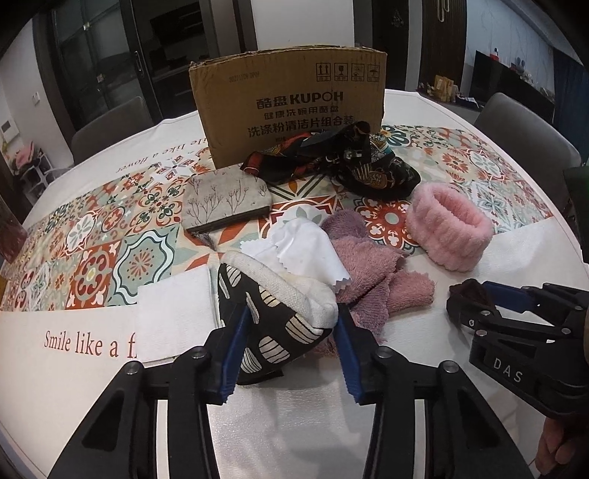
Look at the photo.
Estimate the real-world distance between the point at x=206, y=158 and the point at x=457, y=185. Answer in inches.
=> ~14.8 inches.
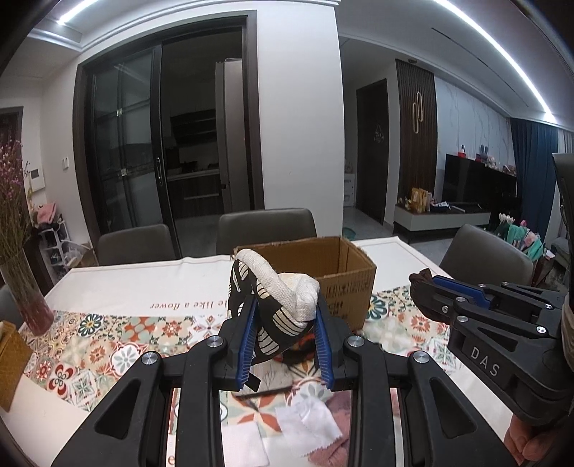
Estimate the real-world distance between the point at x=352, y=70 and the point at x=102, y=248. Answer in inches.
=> ~148.0 inches.
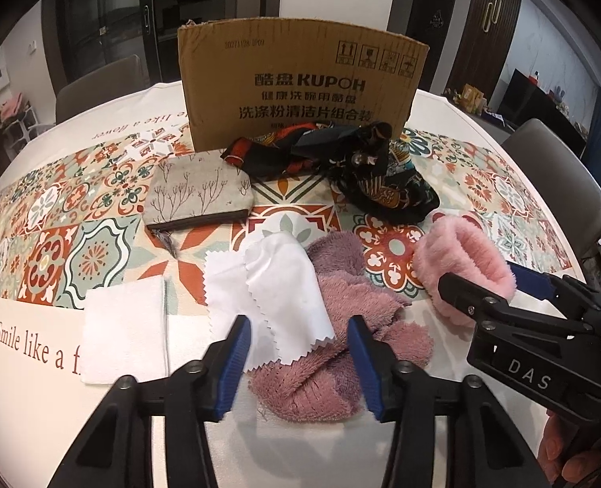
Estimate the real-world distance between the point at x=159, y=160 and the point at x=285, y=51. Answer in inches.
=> ~7.4 inches.
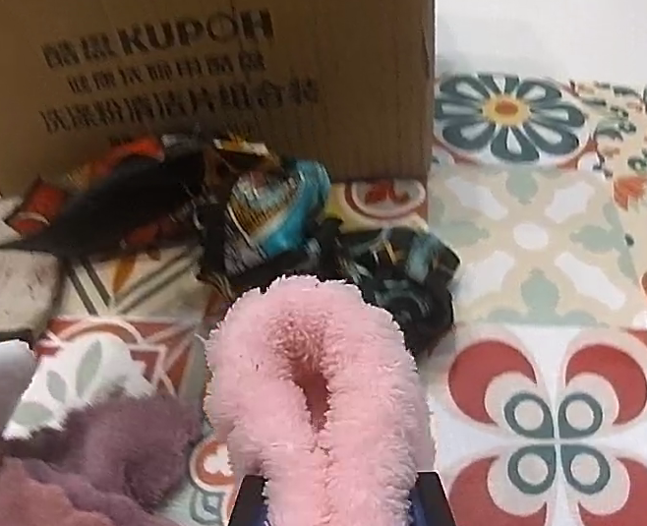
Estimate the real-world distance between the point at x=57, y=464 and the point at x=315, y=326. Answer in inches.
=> ~4.7 inches.
